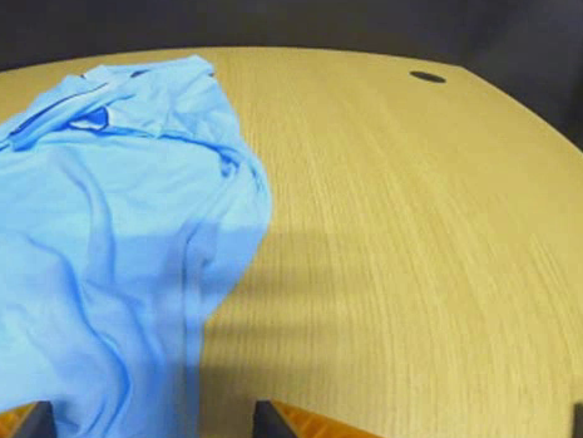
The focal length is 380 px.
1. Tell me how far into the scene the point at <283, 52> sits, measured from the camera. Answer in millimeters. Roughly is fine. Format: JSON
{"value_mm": 595}
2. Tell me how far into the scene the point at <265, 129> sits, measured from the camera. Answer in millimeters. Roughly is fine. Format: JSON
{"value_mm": 347}
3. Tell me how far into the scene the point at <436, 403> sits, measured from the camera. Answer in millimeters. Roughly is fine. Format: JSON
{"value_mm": 163}
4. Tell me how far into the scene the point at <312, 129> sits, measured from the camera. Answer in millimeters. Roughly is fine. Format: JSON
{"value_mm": 358}
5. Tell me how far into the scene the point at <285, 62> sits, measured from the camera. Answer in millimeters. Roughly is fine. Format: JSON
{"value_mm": 543}
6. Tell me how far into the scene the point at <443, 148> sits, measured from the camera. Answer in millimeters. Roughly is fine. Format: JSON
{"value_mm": 374}
